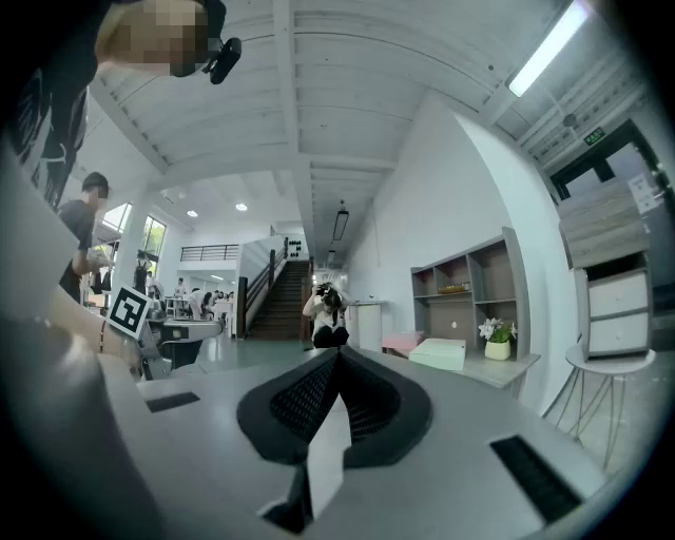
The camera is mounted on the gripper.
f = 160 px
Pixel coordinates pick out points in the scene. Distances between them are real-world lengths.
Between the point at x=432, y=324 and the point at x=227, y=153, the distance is 2.94 metres.
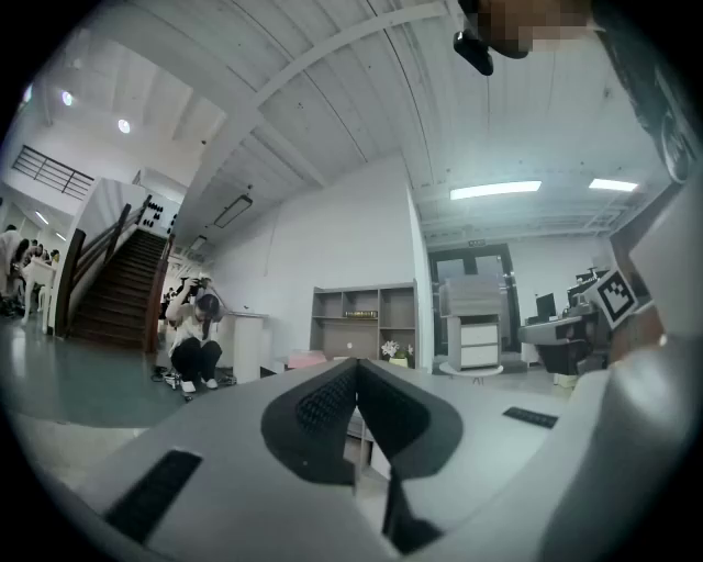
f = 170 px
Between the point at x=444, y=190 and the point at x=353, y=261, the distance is 1.75 metres.
